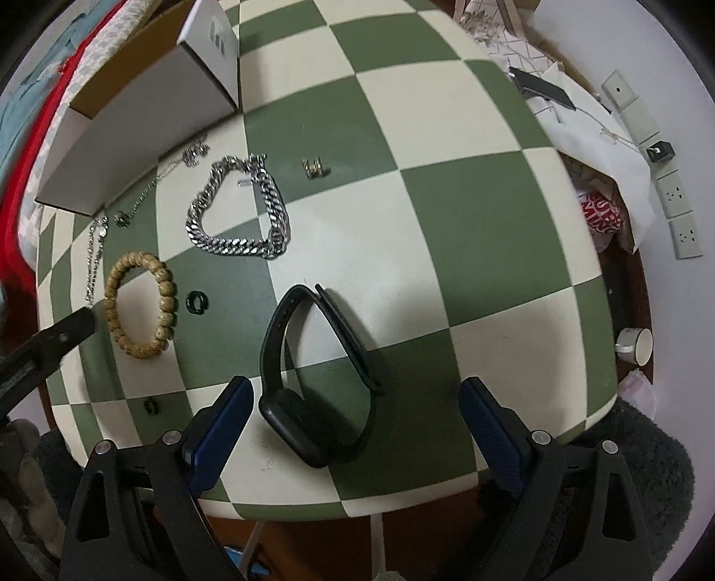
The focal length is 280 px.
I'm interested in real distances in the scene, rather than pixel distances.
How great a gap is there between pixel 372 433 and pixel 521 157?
0.553 ft

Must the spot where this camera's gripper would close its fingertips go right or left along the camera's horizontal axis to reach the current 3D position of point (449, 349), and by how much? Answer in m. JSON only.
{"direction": "right", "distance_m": 0.042}

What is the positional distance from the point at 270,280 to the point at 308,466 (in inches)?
3.97

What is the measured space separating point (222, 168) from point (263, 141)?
2.9 centimetres

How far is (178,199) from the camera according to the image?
14.1 cm

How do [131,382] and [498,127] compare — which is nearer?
[498,127]

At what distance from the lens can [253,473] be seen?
13.3 centimetres

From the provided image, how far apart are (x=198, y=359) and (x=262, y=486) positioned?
0.08 meters

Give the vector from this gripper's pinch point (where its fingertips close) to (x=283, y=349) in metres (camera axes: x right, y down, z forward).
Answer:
(-0.037, -0.014, 0.002)

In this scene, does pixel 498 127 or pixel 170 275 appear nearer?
pixel 498 127

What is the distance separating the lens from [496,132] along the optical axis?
11.9 cm

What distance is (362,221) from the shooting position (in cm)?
12.7

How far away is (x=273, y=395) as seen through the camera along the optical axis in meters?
0.10

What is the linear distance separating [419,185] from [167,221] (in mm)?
154

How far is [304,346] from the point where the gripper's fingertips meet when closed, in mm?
30

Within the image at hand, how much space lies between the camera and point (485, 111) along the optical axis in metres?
0.12

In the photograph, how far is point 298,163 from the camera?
0.13 metres

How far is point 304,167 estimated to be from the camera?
0.430 feet

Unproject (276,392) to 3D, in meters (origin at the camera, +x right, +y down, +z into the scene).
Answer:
(-0.034, 0.037, 0.109)

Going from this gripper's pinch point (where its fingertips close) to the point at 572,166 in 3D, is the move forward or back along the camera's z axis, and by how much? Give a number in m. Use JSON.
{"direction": "forward", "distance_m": 0.214}

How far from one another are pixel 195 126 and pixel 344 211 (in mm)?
128

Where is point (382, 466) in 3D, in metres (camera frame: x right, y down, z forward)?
(0.014, 0.084, 0.124)

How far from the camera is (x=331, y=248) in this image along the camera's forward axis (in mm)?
129

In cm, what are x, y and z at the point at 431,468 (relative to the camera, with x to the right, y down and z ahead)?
(3.9, 8.6, 12.1)
